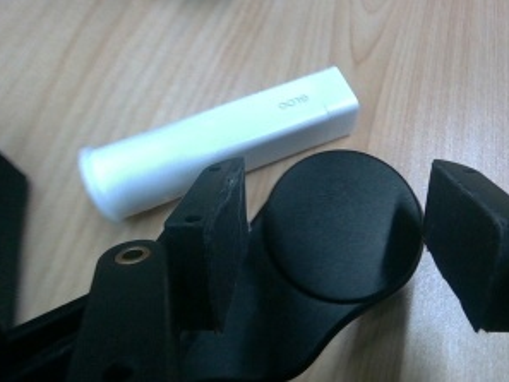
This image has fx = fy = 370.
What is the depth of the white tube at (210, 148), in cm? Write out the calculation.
True size ≈ 8.9 cm
Edges: (86, 189), (357, 101)
Size in the image = √((357 - 86)² + (189 - 101)²) = 285 px
Depth = focal length · true size / size in the image = 370 · 8.9 / 285 = 11.6 cm
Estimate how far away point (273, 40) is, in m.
0.16
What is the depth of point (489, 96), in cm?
15.0
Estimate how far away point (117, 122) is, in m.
0.15
